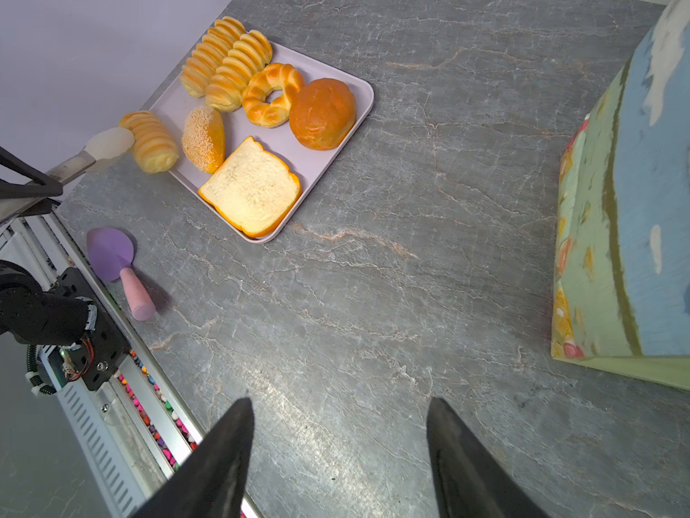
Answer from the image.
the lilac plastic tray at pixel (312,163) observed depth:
16 inches
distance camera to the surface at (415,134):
15 inches
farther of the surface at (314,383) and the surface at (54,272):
The surface at (54,272)
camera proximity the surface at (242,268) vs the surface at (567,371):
The surface at (567,371)
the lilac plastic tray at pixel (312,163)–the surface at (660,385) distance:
16 inches
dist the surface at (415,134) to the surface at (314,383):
12 inches
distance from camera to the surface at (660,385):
10 inches
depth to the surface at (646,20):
14 inches
